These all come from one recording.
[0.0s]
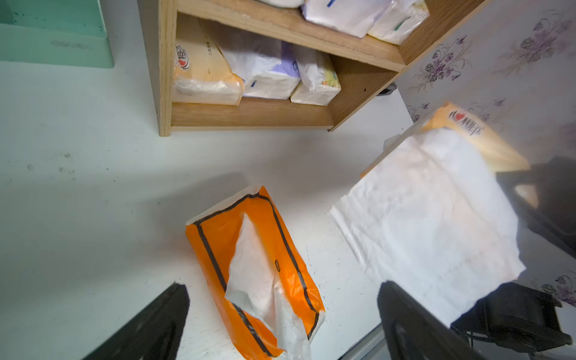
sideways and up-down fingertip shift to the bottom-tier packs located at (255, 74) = left: 4.0 centimeters / up: 8.2 centimeters
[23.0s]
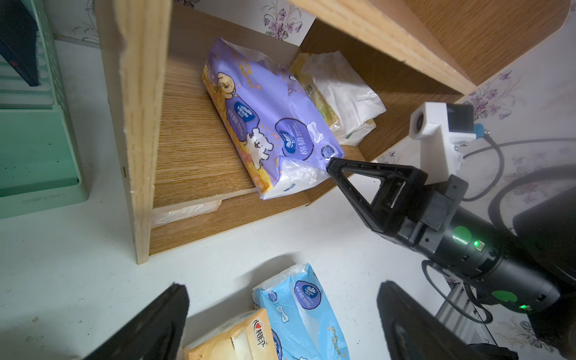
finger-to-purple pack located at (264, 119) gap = 13.5 centimeters
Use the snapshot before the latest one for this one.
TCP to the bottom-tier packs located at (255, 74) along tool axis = 24.6 centimeters
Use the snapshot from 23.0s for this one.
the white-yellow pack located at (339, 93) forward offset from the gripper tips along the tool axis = 20.5 centimeters
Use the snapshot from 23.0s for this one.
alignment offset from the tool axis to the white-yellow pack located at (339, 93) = right: 6.8 centimeters / up: 6.2 centimeters
